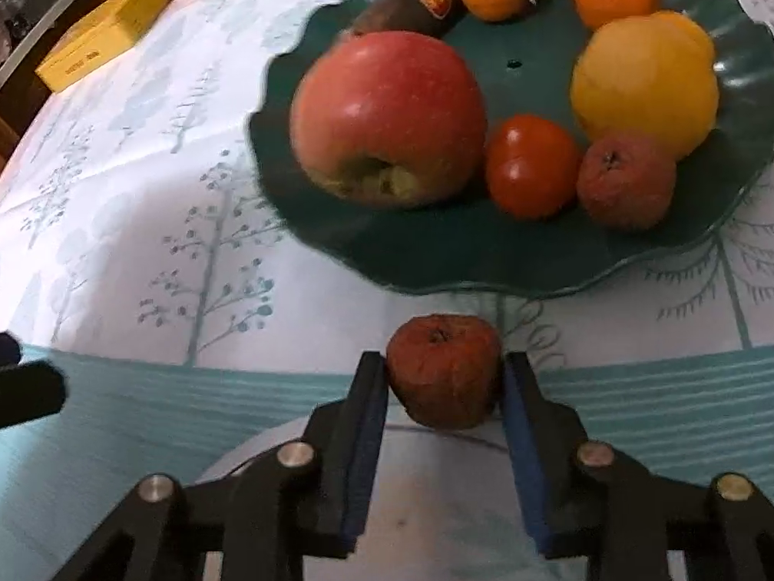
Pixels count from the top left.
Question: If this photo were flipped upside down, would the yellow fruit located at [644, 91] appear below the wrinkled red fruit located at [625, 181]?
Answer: yes

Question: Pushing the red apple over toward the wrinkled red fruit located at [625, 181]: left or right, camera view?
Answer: right

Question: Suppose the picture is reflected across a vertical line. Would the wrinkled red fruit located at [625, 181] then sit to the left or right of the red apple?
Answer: left

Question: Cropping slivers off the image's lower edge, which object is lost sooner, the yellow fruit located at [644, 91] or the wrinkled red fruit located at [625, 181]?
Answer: the wrinkled red fruit

